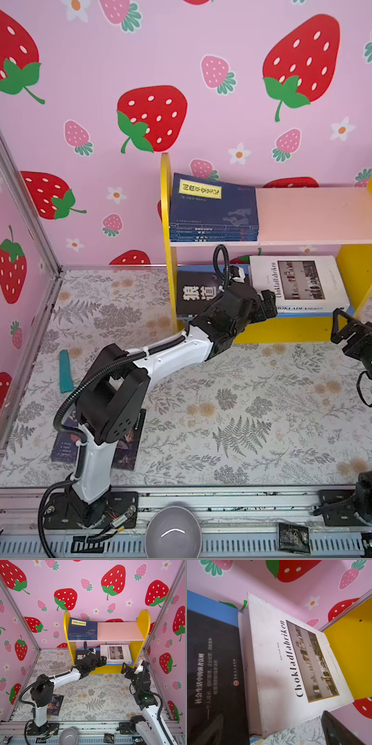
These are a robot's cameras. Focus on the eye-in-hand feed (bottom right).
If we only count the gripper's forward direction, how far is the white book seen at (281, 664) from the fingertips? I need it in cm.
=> around 6.4 centimetres
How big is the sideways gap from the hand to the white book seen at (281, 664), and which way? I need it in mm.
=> right by 13 millimetres
